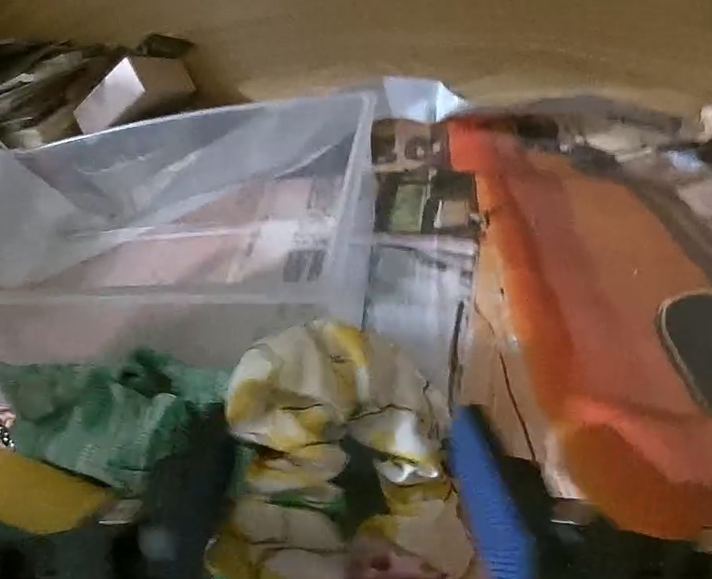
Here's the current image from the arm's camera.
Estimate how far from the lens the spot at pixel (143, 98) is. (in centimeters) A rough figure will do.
32 centimeters

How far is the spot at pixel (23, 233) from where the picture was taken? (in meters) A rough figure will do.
0.30 meters

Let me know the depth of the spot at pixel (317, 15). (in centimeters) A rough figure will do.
32 centimeters

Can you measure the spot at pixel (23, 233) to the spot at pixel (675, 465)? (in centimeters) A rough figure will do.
40 centimeters

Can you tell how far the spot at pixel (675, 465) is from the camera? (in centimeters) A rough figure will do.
13 centimeters

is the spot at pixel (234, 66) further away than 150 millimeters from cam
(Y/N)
Y

